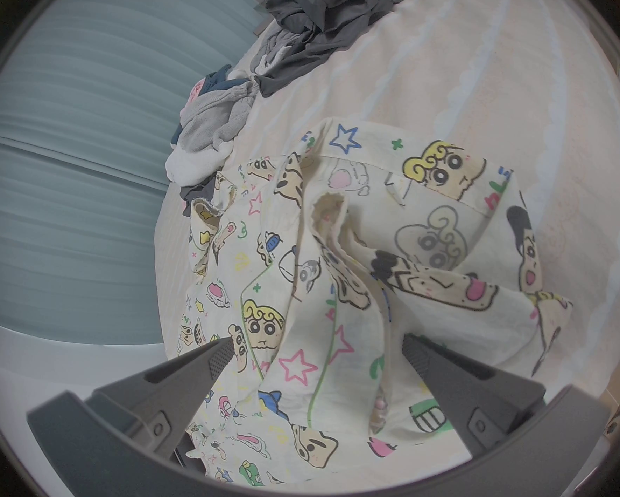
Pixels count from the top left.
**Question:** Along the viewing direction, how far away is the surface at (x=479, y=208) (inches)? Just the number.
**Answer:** 3.0

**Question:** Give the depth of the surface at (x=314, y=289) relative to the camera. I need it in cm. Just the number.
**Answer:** 13.3

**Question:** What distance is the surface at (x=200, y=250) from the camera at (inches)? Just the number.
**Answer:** 9.4

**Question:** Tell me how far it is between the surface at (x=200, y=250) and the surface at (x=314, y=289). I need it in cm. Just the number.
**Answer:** 19.6

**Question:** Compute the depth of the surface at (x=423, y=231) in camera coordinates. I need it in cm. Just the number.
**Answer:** 9.5

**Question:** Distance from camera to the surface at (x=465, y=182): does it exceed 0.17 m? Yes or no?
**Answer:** no

